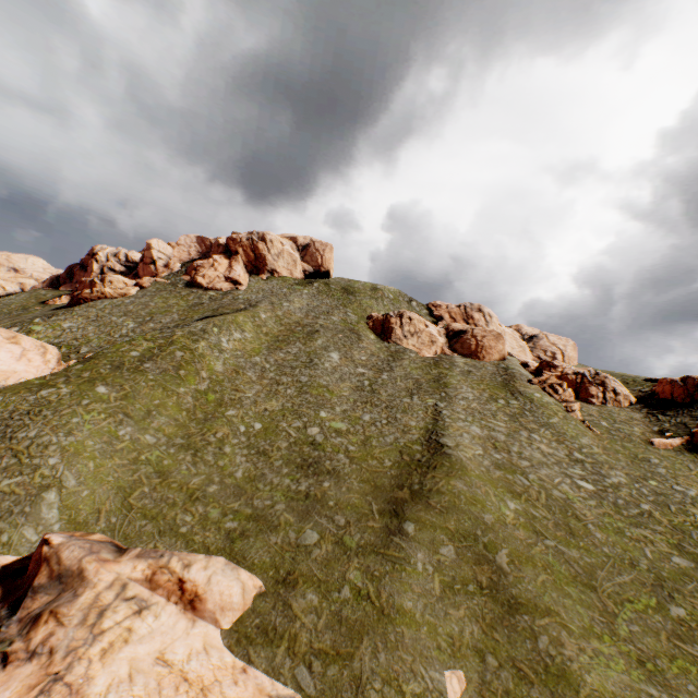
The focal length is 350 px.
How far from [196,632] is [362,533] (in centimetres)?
1040

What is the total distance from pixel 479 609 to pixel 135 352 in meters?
40.0

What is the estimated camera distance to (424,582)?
1970cm

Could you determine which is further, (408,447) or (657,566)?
(408,447)

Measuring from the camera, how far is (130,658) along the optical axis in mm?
13906

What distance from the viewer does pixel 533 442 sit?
117 ft

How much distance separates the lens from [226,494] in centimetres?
2641

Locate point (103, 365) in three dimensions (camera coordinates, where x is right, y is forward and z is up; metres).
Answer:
(-25.35, 35.97, -1.74)

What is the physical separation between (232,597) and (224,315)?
45.1 meters

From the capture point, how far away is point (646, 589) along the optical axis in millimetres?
20547

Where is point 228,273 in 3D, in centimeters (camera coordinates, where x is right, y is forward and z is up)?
(-2652, 7681, 1668)

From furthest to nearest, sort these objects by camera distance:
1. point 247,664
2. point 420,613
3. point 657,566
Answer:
point 657,566, point 420,613, point 247,664

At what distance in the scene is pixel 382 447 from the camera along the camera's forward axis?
32.8 m

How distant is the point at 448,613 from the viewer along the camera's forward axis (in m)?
18.2

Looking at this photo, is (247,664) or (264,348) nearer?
(247,664)

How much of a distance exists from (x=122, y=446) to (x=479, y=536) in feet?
90.1

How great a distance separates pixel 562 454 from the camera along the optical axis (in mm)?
34625

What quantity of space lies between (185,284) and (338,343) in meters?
40.0

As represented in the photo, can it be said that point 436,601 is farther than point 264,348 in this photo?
No

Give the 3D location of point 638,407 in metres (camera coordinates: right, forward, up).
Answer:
(40.60, 48.94, -8.18)

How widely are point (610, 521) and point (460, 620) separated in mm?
16072

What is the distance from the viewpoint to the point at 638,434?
40.8m

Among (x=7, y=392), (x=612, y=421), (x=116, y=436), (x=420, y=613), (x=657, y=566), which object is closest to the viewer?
(x=420, y=613)
